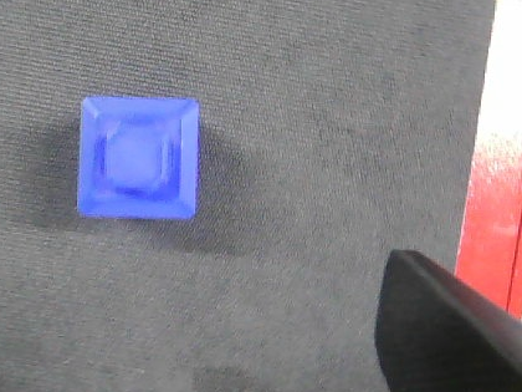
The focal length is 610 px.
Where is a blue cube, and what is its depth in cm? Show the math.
Location: (139, 141)
Opposite edges: (137, 217), (140, 97)
Span in pixels = √((140 - 137)² + (217 - 97)²) = 120 px
Real span ≈ 4.5 cm
Depth = focal length × real span / span in pixels = 610 × 4.5 / 120 = 22.9 cm
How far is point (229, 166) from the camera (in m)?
0.302
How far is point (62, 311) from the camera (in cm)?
29.9
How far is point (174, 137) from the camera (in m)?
0.227
